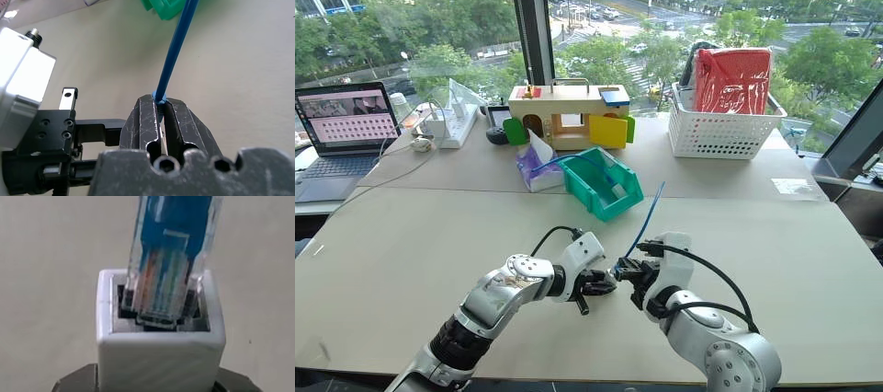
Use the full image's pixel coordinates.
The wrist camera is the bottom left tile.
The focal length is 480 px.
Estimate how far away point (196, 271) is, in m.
0.074
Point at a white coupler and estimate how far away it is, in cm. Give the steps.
Position in the image: (157, 367)
Edge pixels: (98, 361), (220, 362)
Apparent size = √((220 - 98)² + (362 - 361)²) = 122 px
Actual size ≈ 2.0 cm
Distance = focal length × actual size / apparent size = 480 × 2.0 / 122 = 7.9 cm
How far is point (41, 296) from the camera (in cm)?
11.9
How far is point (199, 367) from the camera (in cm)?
7.9
